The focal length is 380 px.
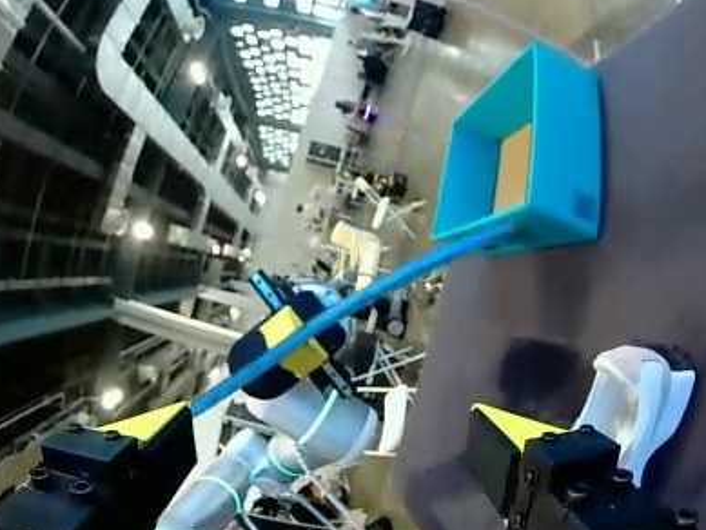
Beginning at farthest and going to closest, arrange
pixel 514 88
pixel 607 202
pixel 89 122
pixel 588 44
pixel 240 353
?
pixel 89 122
pixel 588 44
pixel 514 88
pixel 607 202
pixel 240 353

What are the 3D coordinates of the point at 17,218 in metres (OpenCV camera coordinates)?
(-4.383, -0.643, 3.553)

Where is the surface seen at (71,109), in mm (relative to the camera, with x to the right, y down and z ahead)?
(-3938, -2242, 4003)

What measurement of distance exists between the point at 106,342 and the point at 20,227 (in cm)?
311.1

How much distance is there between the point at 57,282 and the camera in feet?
15.686

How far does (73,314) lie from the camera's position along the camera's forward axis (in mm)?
5035

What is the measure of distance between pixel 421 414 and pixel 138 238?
22.701ft

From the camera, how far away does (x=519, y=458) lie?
7.7cm

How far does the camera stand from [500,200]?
0.817 meters

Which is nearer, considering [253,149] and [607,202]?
[607,202]

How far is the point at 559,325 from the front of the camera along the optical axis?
527mm

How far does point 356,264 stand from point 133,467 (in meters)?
3.137

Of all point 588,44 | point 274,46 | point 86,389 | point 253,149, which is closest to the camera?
point 588,44

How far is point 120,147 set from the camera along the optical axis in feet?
17.931

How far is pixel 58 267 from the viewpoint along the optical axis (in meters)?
4.758

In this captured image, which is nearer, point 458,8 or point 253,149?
point 458,8

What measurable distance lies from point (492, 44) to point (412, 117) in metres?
2.525

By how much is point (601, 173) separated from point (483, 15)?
13.239 ft

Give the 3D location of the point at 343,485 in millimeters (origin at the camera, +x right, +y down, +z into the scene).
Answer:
(-74, 2470, 3785)

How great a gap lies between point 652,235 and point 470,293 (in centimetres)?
51.6

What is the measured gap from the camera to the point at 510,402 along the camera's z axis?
1.941 feet

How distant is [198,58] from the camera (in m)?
6.437

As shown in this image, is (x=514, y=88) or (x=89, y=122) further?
(x=89, y=122)
